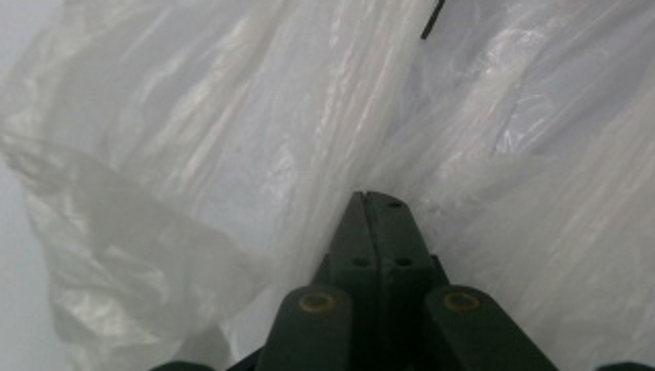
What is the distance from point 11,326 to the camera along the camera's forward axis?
0.476 feet

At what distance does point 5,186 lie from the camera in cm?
13.9

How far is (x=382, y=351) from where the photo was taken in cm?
8.1

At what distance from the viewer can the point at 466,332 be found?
65 mm

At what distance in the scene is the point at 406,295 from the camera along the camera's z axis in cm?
7.9

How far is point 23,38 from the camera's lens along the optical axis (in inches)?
5.70

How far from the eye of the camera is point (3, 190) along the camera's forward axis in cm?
14.1

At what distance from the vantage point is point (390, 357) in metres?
0.080
